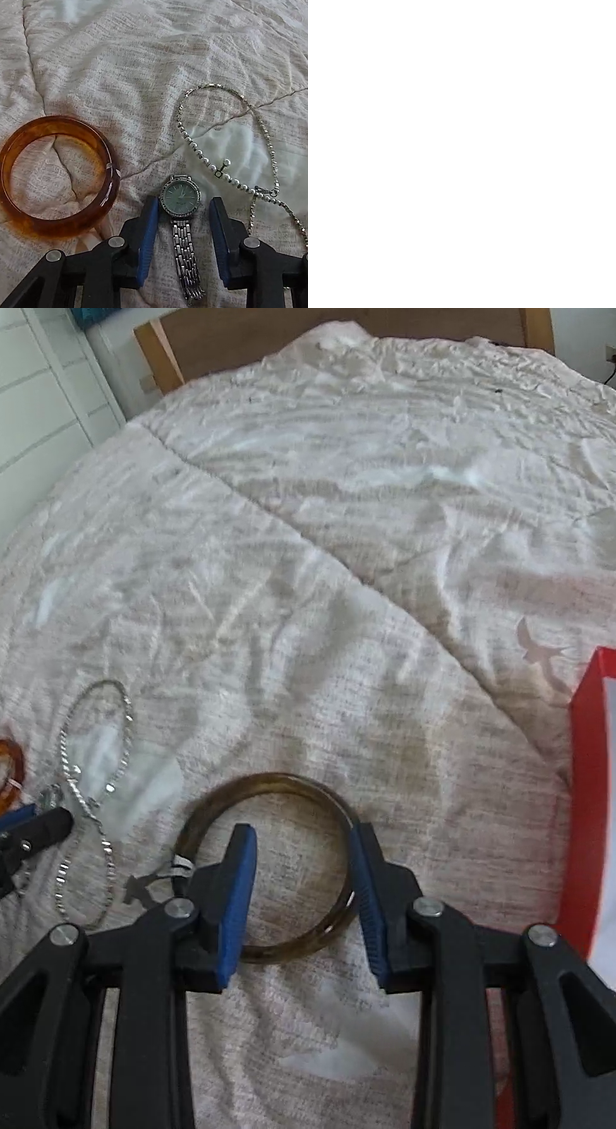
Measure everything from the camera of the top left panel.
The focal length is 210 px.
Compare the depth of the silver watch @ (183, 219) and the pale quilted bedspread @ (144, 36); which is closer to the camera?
The silver watch.
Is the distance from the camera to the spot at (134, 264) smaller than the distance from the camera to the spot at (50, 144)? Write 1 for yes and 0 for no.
1
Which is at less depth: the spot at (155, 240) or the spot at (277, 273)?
The spot at (277, 273).
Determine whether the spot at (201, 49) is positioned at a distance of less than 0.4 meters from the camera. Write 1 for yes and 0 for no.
1
